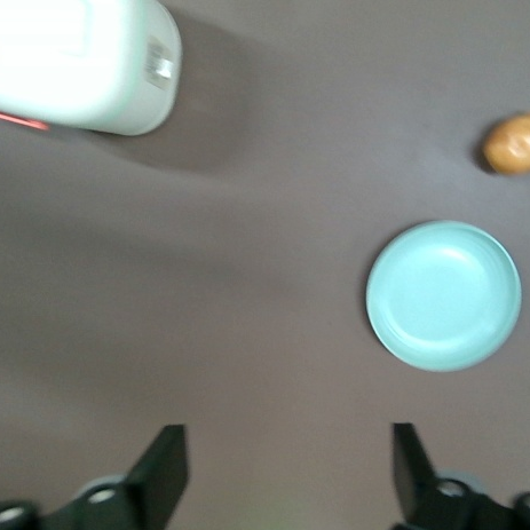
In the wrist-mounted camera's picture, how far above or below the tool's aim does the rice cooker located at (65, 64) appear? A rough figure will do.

up by 8 in

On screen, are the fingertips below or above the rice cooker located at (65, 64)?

below

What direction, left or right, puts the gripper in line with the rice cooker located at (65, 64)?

left

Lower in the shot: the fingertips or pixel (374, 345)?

the fingertips

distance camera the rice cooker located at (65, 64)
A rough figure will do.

15 in

